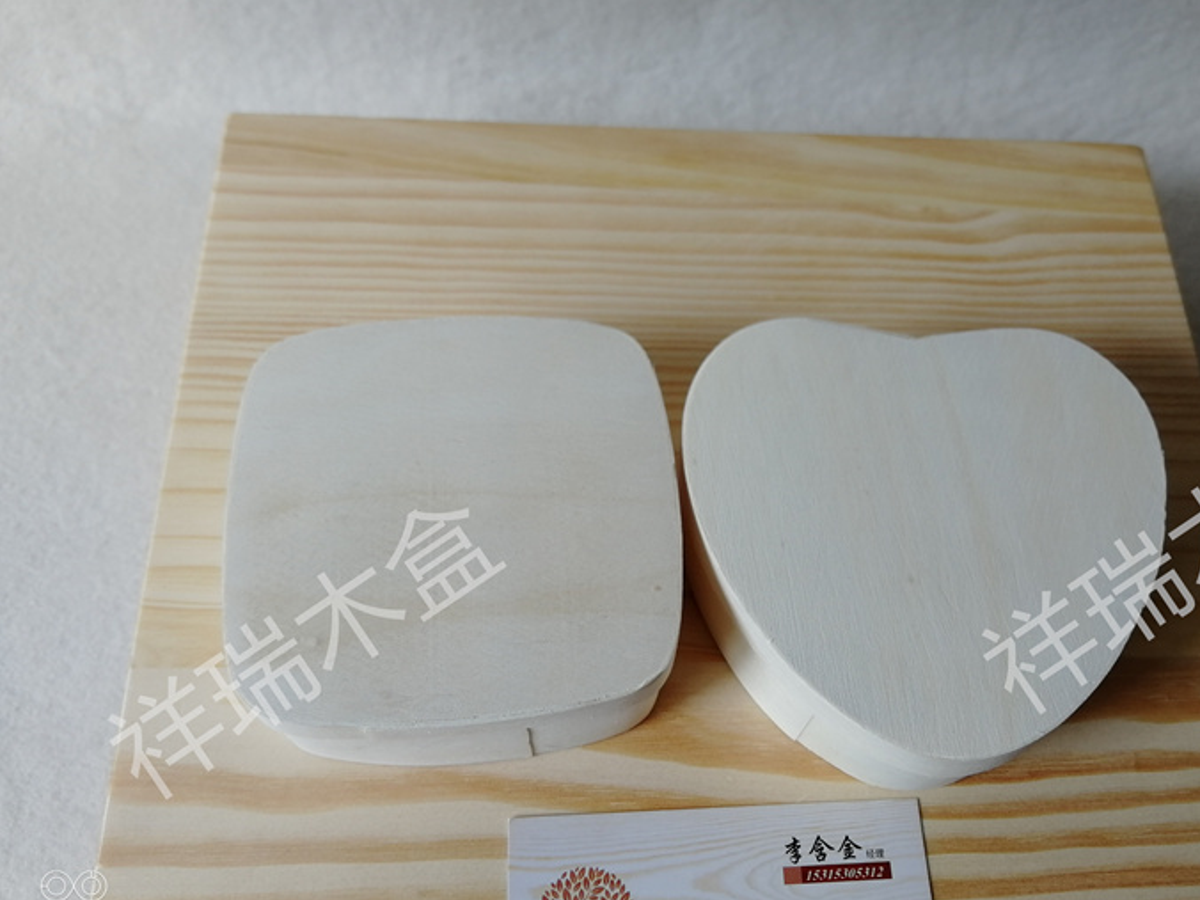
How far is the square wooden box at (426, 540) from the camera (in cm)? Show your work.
Edge pixels: (223, 540), (683, 540)
Physical span ≈ 10.0 cm
Span in pixels = 683 − 223 = 460 px
Focal length ≈ 1110 px
Depth = focal length × physical span ÷ span in pixels = 1110 × 10.0 ÷ 460 = 24.1 cm
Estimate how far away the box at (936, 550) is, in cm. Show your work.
Edge pixels: (687, 535), (1165, 535)
Physical span ≈ 10.8 cm
Span in pixels = 1165 − 687 = 478 px
Depth = focal length × physical span ÷ span in pixels = 1110 × 10.8 ÷ 478 = 25.1 cm
